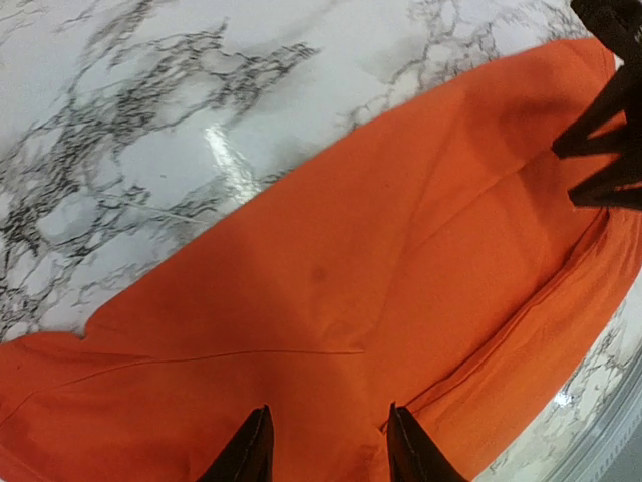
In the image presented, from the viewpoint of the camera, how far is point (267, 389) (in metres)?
0.150

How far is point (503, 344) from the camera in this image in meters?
0.182

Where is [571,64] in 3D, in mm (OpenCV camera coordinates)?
(222, -166, 222)

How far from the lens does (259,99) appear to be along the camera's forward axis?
0.536 ft

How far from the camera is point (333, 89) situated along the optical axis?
173mm

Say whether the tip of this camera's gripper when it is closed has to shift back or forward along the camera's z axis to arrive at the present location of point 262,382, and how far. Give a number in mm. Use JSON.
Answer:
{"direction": "forward", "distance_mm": 57}

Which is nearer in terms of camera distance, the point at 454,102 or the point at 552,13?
the point at 454,102

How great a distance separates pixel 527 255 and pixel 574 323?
79 millimetres

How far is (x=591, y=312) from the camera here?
8.51 inches

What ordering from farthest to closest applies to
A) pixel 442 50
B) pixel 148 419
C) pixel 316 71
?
1. pixel 442 50
2. pixel 316 71
3. pixel 148 419

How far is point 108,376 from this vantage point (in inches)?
5.19

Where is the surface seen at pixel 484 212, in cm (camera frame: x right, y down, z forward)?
(9.6, -2.2, 19.1)

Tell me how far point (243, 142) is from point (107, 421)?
16.0 cm

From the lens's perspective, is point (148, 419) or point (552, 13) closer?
point (148, 419)

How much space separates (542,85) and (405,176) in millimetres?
153

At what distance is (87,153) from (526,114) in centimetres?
27.5

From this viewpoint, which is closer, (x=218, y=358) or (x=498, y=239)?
(x=218, y=358)

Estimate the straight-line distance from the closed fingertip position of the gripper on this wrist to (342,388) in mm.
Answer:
68

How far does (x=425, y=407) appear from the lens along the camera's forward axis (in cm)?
17.4

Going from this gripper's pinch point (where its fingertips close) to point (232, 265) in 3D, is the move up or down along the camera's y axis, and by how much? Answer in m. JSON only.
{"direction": "up", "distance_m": 0.045}

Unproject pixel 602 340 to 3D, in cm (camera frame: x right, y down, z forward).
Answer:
(25.0, 8.5, 23.0)

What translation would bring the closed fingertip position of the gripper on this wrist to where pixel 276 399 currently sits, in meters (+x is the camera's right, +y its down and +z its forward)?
(-0.026, 0.020, 0.058)

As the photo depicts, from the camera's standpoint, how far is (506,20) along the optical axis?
20.9 centimetres

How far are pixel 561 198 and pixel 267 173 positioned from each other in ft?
0.688

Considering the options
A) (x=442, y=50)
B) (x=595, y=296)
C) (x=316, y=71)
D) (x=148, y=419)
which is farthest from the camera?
(x=595, y=296)

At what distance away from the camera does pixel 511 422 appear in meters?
0.194

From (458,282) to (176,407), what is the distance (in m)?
0.166
